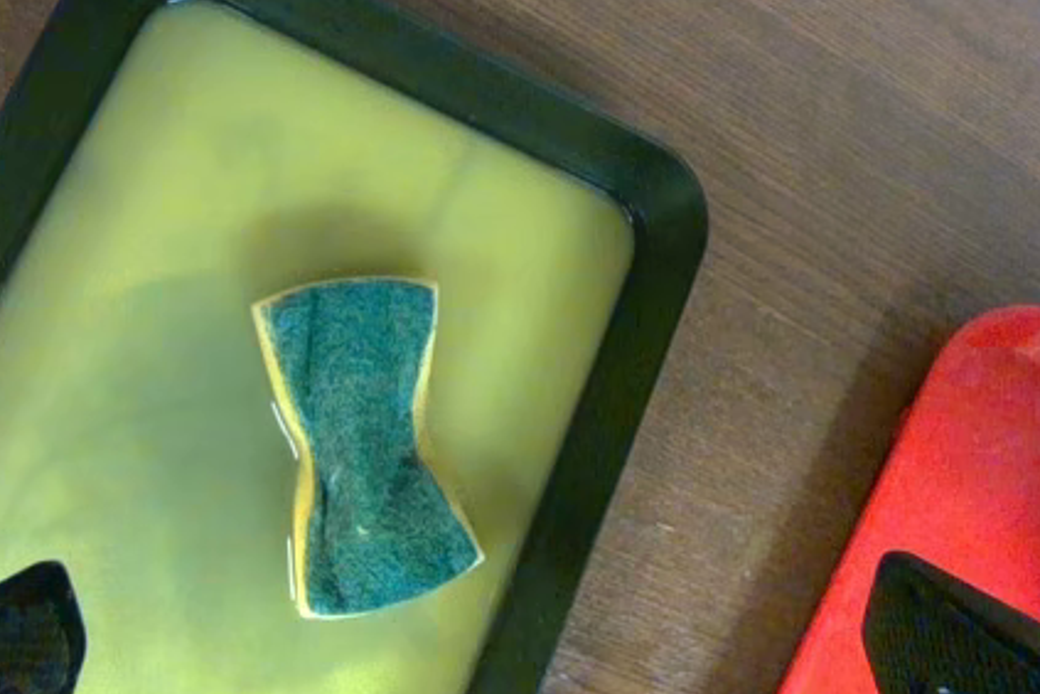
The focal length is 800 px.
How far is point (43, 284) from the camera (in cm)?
23.0
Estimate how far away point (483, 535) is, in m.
0.25
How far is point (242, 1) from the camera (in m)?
0.25
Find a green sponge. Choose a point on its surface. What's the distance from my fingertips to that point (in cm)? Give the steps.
Where the fingertips would meet: at (472, 603), depth ≈ 9.5 cm
Green sponge: at (382, 530), depth ≈ 22.0 cm
Forward = object depth − fingertip depth = 22.0 − 9.5 = 12.5 cm
Right of the fingertips ≈ -2.6 cm
Down from the fingertips ≈ 2.4 cm
Distance = √(forward² + right² + down²) = √(12.5² + (-2.6)² + 2.4²) = 13.0 cm
